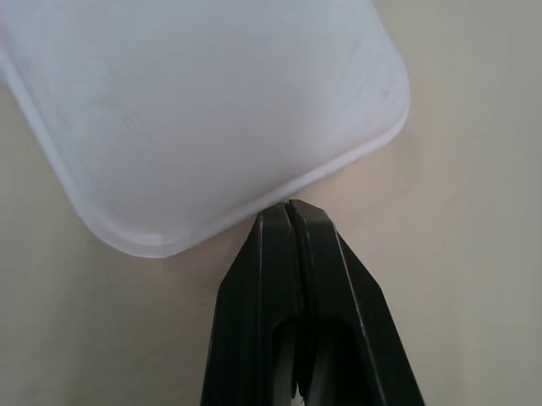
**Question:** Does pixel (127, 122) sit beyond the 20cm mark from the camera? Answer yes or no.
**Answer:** no

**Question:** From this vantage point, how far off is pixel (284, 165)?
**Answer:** I'd say 9.3cm.

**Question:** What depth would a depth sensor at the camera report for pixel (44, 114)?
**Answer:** Its depth is about 8.7cm.

